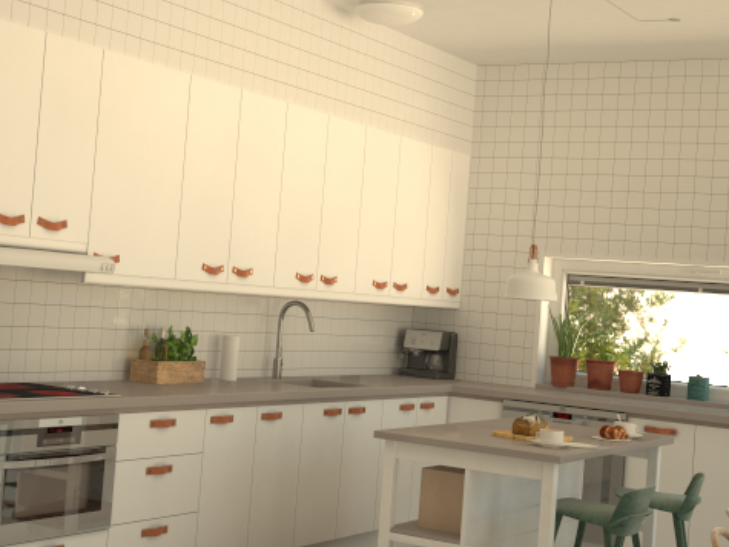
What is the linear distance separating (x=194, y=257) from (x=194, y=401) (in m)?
0.72

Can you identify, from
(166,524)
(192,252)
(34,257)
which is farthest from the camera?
(192,252)

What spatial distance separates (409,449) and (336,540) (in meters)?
1.69

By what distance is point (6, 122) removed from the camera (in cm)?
502

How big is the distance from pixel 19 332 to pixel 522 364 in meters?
3.65

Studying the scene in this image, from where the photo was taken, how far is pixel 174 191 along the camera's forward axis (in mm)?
5942

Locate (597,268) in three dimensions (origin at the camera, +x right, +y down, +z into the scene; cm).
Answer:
(140, -3, 830)

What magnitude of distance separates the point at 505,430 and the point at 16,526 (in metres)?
2.09

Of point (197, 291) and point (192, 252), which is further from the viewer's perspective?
point (197, 291)

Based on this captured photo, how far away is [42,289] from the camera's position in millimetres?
5724

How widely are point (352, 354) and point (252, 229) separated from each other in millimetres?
1785

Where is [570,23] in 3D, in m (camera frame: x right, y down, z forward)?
(1.07, -1.30, 7.17)

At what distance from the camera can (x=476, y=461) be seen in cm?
536

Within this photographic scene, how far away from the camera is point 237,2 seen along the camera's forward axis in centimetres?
629

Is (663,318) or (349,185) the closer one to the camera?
(349,185)

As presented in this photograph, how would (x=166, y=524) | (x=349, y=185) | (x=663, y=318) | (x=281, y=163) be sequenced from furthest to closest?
(x=663, y=318) > (x=349, y=185) > (x=281, y=163) > (x=166, y=524)

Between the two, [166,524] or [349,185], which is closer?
[166,524]

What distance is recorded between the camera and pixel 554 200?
830 centimetres

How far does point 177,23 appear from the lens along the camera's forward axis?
5.91 metres

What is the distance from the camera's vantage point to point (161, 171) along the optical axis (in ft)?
19.2

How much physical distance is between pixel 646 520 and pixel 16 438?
9.77ft

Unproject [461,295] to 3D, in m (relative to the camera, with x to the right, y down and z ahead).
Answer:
(0.60, 0.14, 8.56)

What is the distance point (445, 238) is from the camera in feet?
27.3
